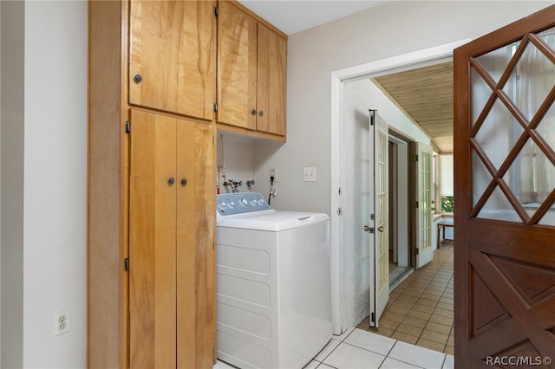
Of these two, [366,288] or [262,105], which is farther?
[366,288]

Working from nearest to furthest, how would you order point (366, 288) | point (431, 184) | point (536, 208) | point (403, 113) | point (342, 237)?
point (536, 208)
point (342, 237)
point (366, 288)
point (403, 113)
point (431, 184)

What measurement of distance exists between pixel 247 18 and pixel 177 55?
0.79 meters

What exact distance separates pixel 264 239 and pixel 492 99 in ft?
4.77

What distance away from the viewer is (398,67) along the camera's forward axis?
203 centimetres

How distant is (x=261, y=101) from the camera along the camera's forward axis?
225 centimetres

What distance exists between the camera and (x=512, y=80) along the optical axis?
57.1 inches

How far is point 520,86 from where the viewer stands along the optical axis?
56.2 inches

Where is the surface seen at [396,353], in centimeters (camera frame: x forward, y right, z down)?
(205, 85, 121)

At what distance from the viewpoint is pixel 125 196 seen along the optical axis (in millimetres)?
1381

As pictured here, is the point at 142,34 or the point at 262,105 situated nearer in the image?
the point at 142,34

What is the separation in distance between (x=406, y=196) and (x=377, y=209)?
2425 mm

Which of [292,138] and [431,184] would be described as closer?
[292,138]

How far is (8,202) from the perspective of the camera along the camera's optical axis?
4.79ft

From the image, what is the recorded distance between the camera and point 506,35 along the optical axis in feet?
4.73

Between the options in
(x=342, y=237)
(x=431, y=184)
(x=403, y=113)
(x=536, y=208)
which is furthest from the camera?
(x=431, y=184)

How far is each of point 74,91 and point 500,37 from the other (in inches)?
89.8

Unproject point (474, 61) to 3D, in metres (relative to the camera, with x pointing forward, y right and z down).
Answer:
(1.60, 1.10, -0.69)

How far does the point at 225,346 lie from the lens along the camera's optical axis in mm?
1931

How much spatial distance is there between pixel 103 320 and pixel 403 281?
139 inches

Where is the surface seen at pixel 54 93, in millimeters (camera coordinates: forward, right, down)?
(1517, -1183, -480)

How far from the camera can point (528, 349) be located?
1340 mm

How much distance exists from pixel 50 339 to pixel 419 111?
186 inches
